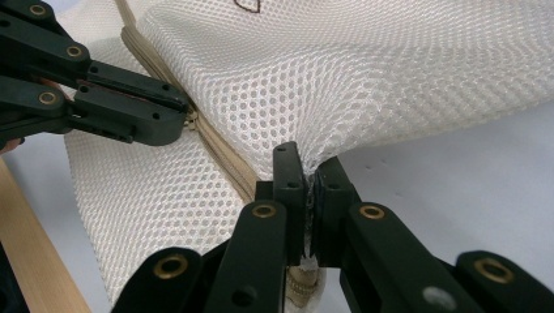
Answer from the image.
What is the distance between the camera and the spot at pixel x=396, y=252 in m? Digits only.
=> 0.058
Measure the straight-line distance from the spot at pixel x=465, y=106 to the small metal slider near x=191, y=116. In m, please. Digits only.
=> 0.120
Need the camera-distance difference: the small metal slider near x=191, y=116 minus the spot at pixel x=465, y=106. In m, please. Digits only.
=> 0.043
is the spot at pixel x=267, y=137 more distant from the lens than the spot at pixel x=37, y=287
Return a boolean.
=> False
What's the z-distance of the spot at pixel x=401, y=176 from the camera in m? Digits only.
=> 0.168
